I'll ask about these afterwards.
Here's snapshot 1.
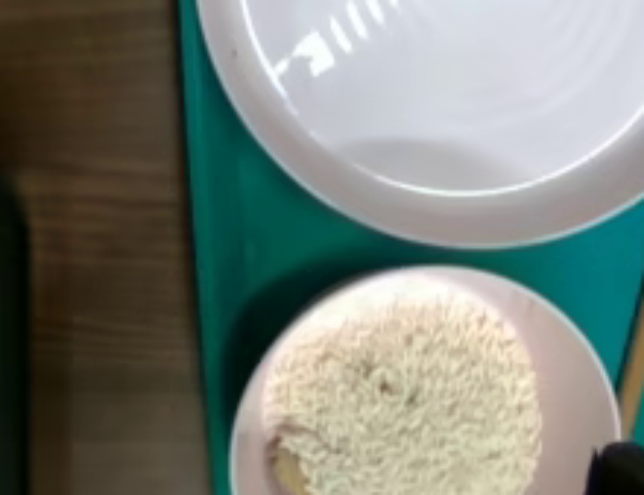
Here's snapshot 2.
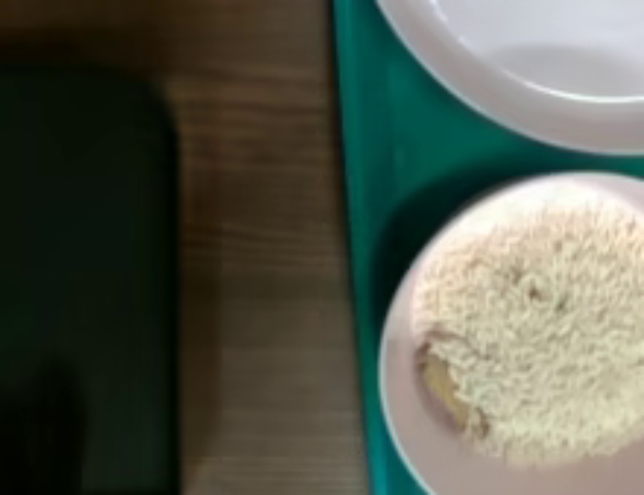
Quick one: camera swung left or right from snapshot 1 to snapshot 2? left
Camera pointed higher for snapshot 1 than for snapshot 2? yes
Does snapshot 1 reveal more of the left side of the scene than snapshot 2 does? no
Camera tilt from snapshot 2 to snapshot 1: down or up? up
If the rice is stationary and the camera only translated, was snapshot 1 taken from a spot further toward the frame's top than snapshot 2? yes
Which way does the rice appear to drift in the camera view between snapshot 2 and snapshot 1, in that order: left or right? left
